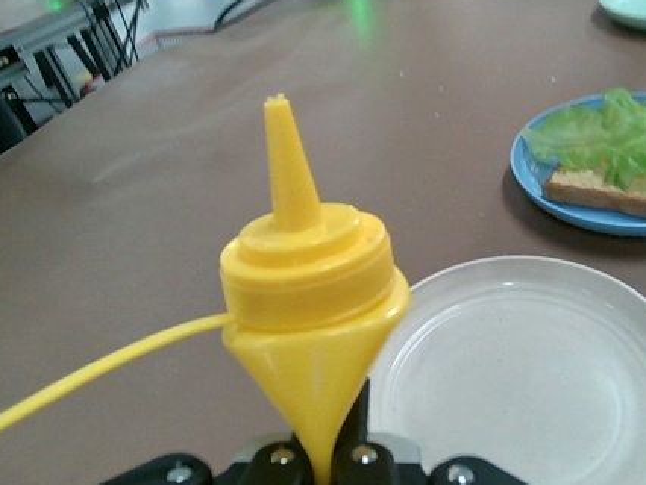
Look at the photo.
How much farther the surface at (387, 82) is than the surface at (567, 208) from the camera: 25.9 cm.
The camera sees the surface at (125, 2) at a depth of 164.2 cm.
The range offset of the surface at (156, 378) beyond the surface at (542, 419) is 10.8 cm.
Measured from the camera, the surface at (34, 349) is 50.2 cm away.
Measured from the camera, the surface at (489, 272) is 41.2 cm away.
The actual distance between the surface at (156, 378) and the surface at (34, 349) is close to 12.7 cm.
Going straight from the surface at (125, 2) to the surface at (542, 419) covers 166.2 cm.
